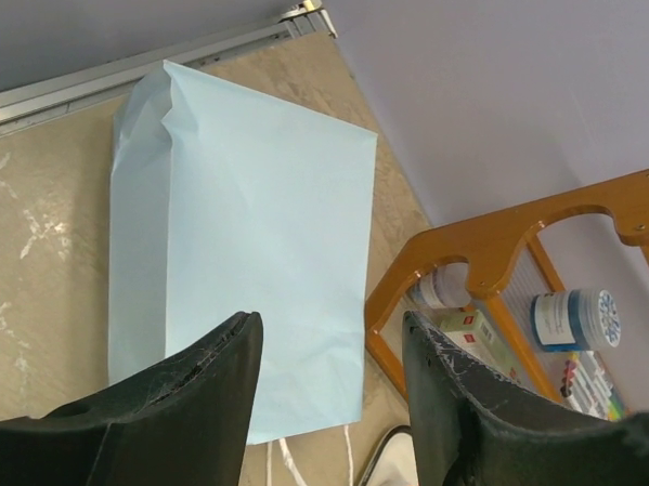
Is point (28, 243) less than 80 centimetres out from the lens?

yes

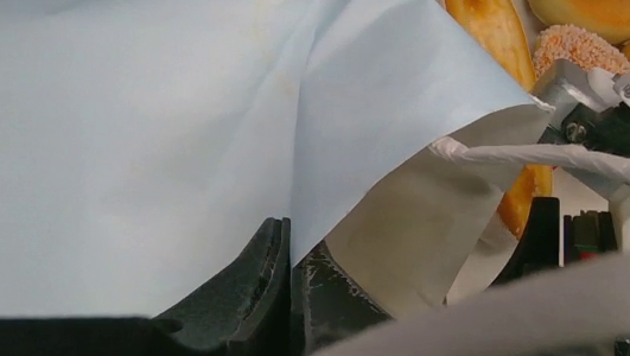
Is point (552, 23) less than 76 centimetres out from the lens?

yes

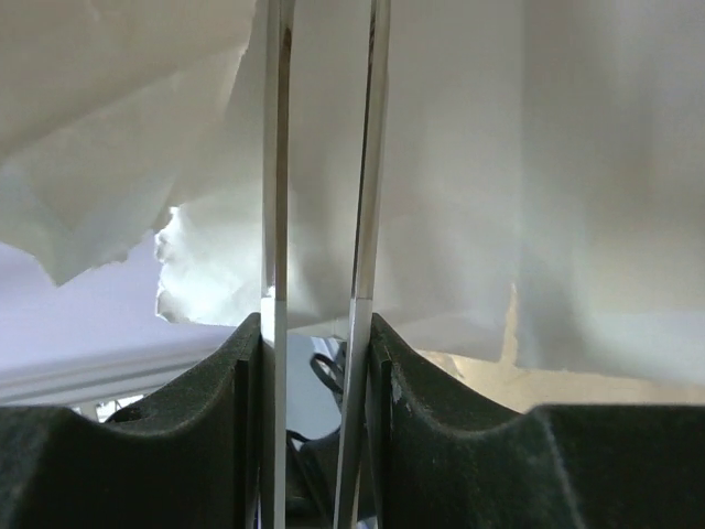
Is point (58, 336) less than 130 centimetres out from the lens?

yes

